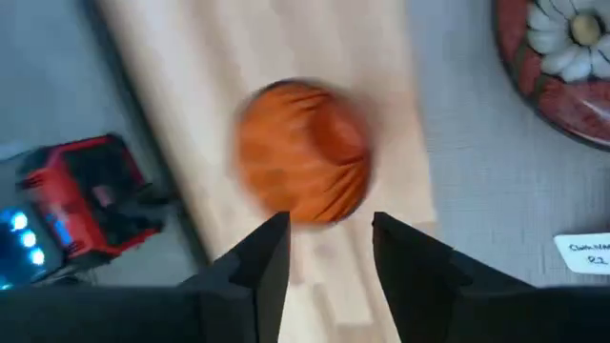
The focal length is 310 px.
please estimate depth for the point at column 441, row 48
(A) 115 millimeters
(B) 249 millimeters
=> B
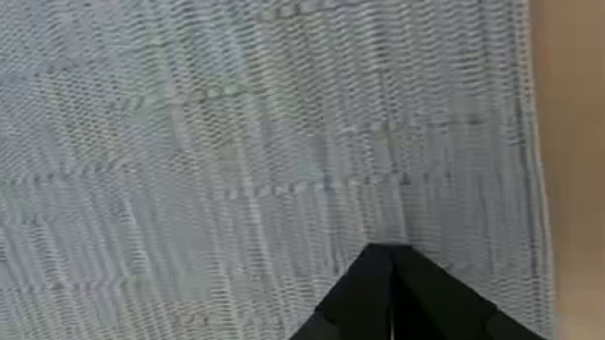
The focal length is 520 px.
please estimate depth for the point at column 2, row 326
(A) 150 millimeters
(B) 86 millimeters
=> A
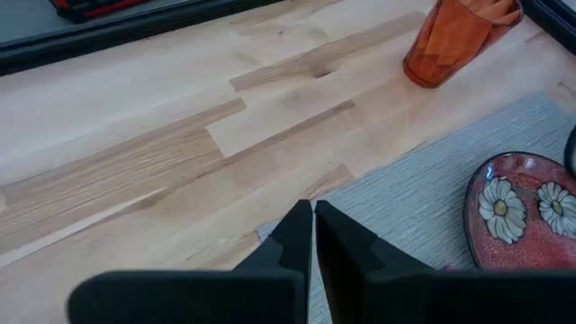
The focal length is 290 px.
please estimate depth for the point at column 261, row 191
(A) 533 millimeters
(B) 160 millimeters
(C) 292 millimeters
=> C
